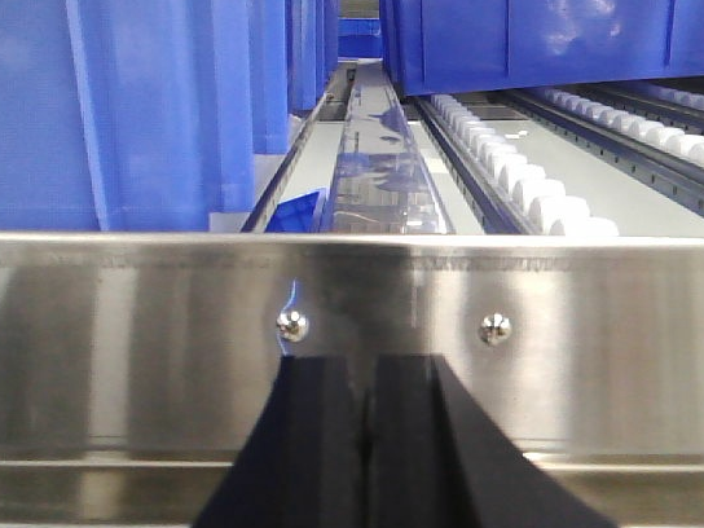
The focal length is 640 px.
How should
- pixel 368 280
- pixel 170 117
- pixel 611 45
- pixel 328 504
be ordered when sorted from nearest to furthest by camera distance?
pixel 328 504 < pixel 368 280 < pixel 170 117 < pixel 611 45

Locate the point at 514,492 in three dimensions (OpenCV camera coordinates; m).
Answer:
(0.018, 0.025, 0.074)

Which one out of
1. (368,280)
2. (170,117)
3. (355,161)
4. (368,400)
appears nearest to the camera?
(368,400)

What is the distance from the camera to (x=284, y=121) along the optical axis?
0.37 m

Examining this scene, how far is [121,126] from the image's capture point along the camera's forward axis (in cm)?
21.4

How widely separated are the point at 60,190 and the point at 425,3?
60.6 cm

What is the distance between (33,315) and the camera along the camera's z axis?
7.56 inches

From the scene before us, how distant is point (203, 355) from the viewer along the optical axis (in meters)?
0.19

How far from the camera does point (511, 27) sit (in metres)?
0.73

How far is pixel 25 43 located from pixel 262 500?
0.603 ft

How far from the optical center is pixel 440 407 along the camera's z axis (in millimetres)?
94

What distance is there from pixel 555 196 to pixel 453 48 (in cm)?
46.8

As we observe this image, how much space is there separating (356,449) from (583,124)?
655 mm

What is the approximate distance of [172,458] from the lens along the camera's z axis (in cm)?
19.7

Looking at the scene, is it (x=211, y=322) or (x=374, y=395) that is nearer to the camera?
(x=374, y=395)

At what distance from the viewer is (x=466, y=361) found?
187 mm

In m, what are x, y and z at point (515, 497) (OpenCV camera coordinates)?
(0.018, 0.026, 0.073)

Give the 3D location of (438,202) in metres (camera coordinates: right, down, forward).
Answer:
(0.036, -0.025, 0.263)

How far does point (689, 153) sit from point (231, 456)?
39.7cm

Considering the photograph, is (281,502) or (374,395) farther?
(374,395)

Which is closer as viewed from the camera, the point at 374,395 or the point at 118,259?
the point at 374,395

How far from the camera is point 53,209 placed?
22.1cm

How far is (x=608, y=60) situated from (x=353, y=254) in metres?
0.68
